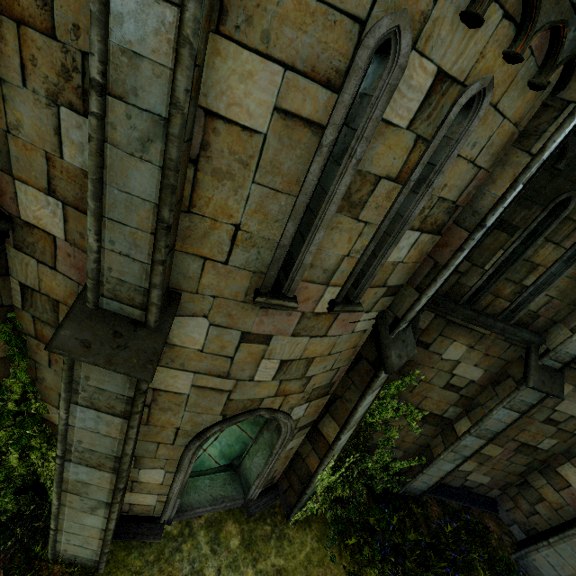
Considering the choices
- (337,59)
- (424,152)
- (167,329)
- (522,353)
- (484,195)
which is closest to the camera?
(337,59)

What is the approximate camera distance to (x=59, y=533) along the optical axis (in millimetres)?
4758

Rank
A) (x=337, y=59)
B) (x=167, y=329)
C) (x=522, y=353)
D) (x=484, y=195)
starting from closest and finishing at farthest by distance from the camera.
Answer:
(x=337, y=59)
(x=167, y=329)
(x=484, y=195)
(x=522, y=353)

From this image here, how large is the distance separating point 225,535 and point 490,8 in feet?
30.2

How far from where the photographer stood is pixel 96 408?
339cm

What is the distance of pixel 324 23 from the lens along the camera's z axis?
6.38ft

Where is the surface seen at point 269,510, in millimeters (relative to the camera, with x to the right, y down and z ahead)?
(-457, 5517, 7133)

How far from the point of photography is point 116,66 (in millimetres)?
1832

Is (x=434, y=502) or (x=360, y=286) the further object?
(x=434, y=502)

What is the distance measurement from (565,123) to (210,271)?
3.92 meters

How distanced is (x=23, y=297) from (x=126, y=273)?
2.05m

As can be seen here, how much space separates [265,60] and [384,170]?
52.1 inches

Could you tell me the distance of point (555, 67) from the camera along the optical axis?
2553 mm

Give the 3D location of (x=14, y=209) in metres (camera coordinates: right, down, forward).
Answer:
(-2.90, -0.84, 3.05)

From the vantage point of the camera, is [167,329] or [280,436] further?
[280,436]

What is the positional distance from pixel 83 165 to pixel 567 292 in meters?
8.11

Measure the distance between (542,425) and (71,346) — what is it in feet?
34.8

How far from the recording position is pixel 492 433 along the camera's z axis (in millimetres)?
7117

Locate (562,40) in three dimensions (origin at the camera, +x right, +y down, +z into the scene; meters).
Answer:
(2.27, -2.04, 2.37)

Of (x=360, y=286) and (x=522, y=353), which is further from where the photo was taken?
(x=522, y=353)

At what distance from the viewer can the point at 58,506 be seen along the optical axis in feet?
14.3

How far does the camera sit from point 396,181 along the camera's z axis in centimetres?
278

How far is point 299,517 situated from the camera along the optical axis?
22.4 ft
